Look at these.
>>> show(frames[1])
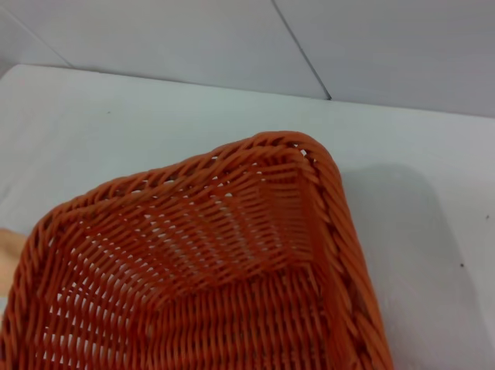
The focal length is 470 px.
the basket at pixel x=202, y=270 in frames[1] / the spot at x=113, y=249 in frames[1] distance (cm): 5.9
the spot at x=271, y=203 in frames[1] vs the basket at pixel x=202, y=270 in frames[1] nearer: spot at x=271, y=203 in frames[1]
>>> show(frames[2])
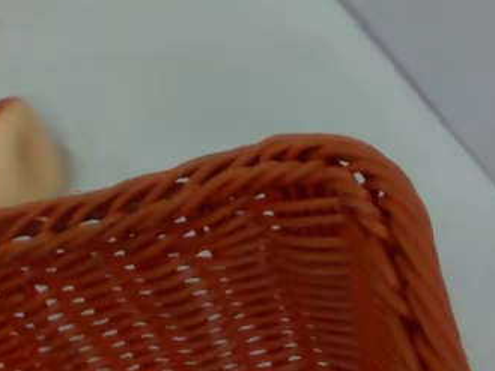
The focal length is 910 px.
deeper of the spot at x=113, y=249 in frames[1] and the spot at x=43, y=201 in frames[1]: spot at x=43, y=201 in frames[1]
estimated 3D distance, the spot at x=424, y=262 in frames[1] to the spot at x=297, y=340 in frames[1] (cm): 8.6
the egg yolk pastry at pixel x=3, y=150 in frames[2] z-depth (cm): 42.6
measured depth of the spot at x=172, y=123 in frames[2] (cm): 50.1
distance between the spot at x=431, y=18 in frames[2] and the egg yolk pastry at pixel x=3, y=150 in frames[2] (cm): 22.7
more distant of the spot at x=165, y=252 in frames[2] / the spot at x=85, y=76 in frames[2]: spot at x=85, y=76 in frames[2]
